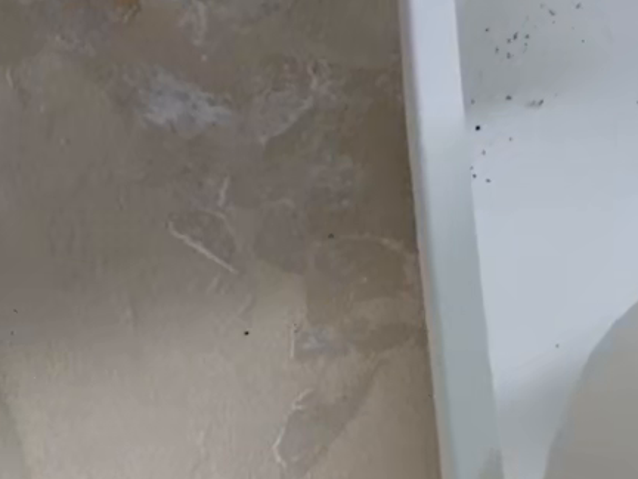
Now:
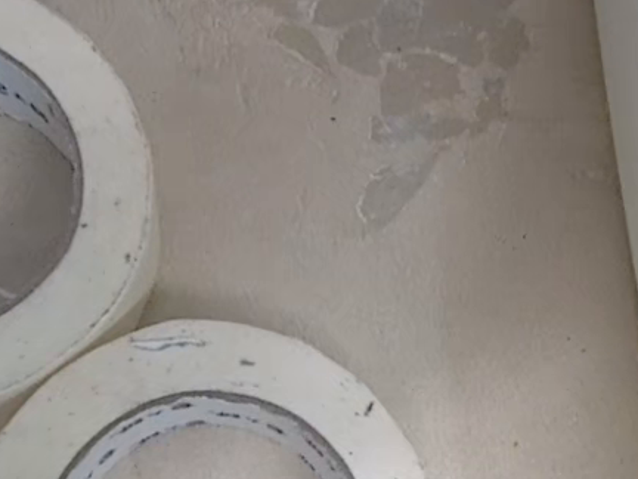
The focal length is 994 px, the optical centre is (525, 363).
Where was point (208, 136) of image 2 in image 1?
[88, 369]
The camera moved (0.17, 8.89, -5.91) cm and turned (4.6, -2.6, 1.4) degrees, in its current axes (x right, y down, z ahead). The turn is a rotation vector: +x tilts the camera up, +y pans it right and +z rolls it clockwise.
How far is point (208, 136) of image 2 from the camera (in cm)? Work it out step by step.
Same point in image 1: (88, 369)
Lens distortion: small, but non-square pixels can throw off triangulation
Estimated depth ~ 30.6 cm
